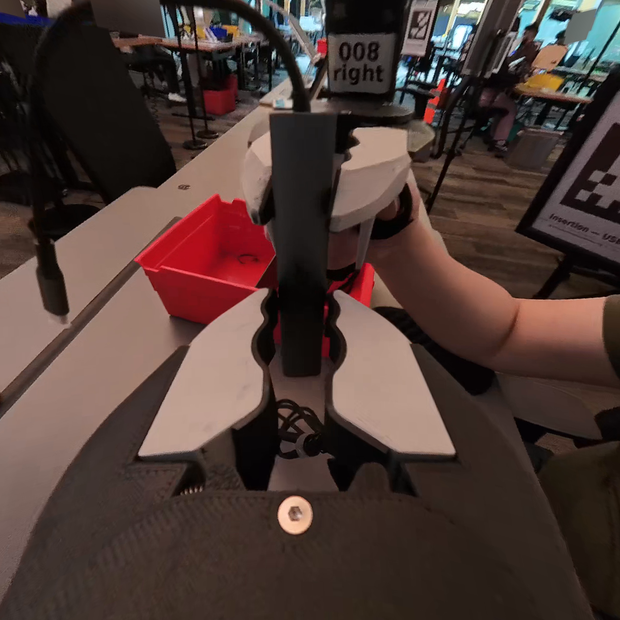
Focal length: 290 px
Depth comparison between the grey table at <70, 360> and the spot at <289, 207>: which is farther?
grey table at <70, 360>
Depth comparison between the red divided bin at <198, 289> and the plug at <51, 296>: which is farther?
red divided bin
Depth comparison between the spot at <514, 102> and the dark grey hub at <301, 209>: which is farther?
spot at <514, 102>
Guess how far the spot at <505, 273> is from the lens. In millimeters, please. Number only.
1908
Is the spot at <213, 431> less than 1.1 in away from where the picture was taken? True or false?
False.
